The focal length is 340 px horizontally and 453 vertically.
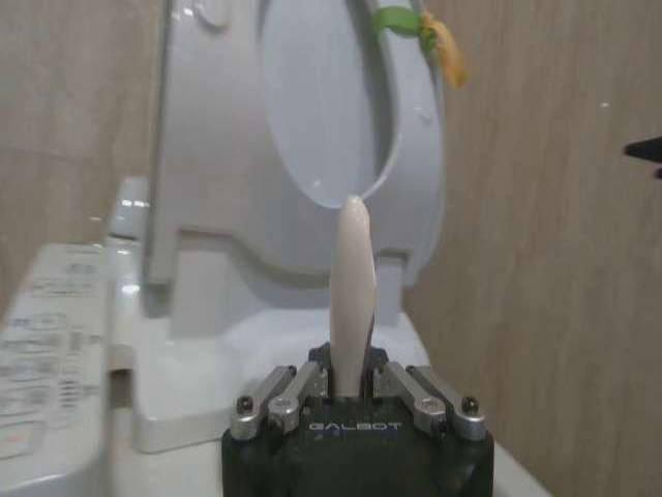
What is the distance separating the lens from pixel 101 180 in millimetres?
575

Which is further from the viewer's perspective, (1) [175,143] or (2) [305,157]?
(2) [305,157]

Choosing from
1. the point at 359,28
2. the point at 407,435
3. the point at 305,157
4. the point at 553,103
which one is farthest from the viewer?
the point at 553,103

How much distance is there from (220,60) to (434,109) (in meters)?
0.305

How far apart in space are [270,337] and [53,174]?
444mm

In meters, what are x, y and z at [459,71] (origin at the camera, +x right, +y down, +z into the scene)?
(0.183, -0.202, 0.491)

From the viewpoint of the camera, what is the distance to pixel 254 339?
386 mm

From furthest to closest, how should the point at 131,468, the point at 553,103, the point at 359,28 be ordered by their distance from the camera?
the point at 553,103
the point at 359,28
the point at 131,468

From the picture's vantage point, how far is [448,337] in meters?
0.809

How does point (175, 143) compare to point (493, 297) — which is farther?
point (493, 297)

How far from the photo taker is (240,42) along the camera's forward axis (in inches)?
12.83

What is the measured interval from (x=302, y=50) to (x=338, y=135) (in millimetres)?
97

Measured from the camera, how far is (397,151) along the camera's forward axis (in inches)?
17.26

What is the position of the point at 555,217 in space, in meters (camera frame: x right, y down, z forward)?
(0.417, -0.053, 0.630)

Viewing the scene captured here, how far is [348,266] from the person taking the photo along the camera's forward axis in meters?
0.164

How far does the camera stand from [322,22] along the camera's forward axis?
0.465m

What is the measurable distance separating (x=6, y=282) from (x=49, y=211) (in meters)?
0.103

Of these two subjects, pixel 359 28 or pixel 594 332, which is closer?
pixel 359 28

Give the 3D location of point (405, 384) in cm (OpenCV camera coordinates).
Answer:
(2.9, 4.0, 13.9)

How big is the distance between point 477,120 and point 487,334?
0.362 metres

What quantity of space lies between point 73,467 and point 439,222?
45.5cm

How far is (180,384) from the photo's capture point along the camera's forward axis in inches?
12.62

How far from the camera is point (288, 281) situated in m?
0.421
